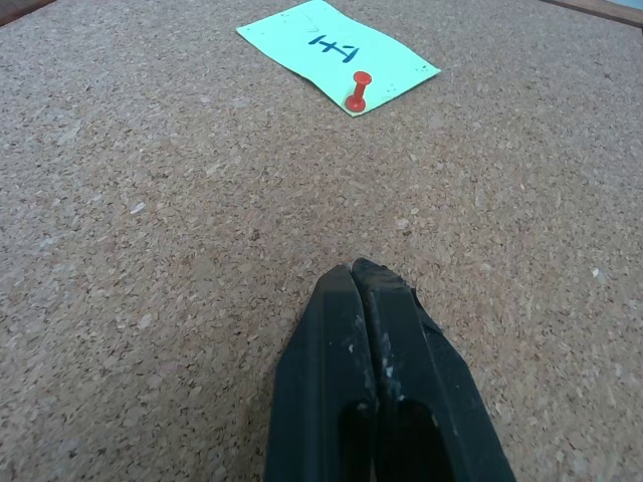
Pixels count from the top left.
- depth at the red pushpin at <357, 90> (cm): 14.4
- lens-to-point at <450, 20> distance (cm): 20.0
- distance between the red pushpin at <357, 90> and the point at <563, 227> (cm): 8.4
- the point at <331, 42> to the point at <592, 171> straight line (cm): 11.8
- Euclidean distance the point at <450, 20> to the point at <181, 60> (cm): 13.5
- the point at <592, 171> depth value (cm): 14.2
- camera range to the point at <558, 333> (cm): 10.3
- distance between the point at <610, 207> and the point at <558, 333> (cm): 5.8
